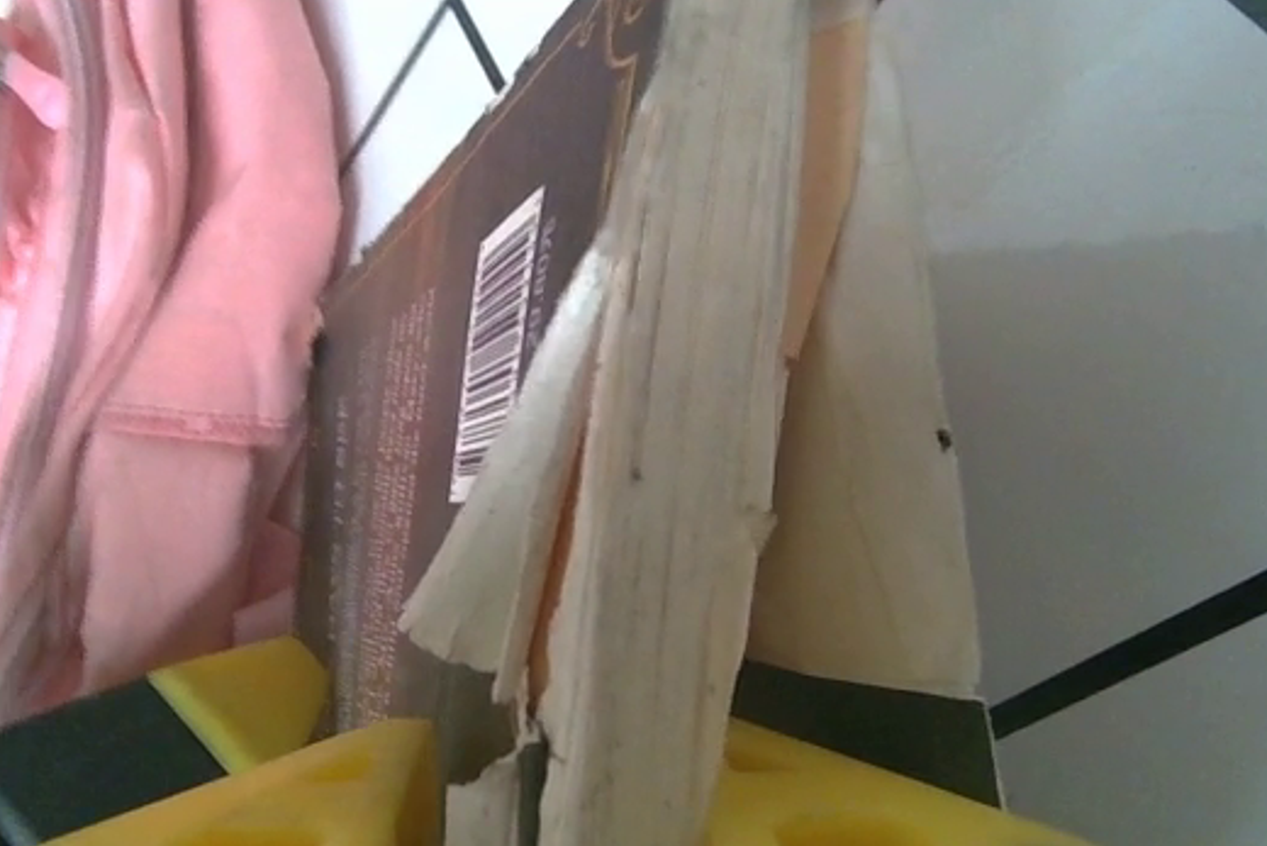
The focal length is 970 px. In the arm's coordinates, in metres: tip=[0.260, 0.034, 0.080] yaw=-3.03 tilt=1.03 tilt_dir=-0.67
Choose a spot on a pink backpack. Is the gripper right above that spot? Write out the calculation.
Pink backpack: at (88, 215)
Going straight down, the gripper lands at: (917, 700)
Error right in the picture ≈ -0.184 m
Error up in the picture ≈ 0.116 m
Picture right, in the arm's axes = (cos(yaw), sin(yaw)) = (cos(-3.03), sin(-3.03)) = (-0.994, -0.111)
Picture up, in the arm's axes = (-sin(yaw), cos(yaw)) = (0.111, -0.994)
Move = error right · picture right + error up · picture up = -0.184 · (-0.994, -0.111) + 0.116 · (0.111, -0.994) = (0.196, -0.095) m
New position = tip + move = (0.260, 0.034) + (0.196, -0.095) = (0.456, -0.061) m
Distance to move = √(0.196² + (-0.095)²) = 0.218 m
Lined up (within 0.02 m)? 0.218 ≥ 0.02, so no
